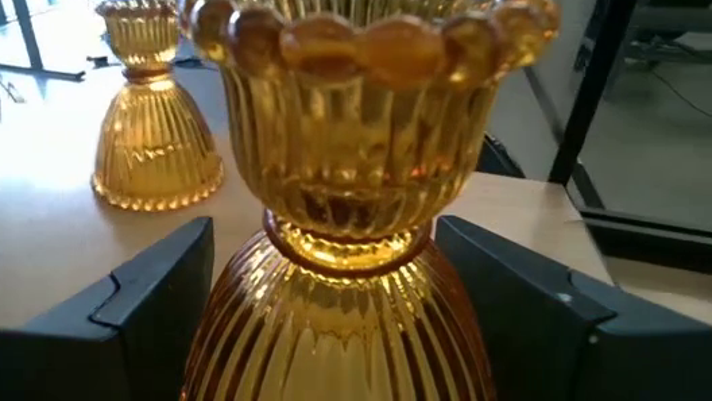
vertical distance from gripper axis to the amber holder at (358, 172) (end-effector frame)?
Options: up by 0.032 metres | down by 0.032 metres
up by 0.032 metres
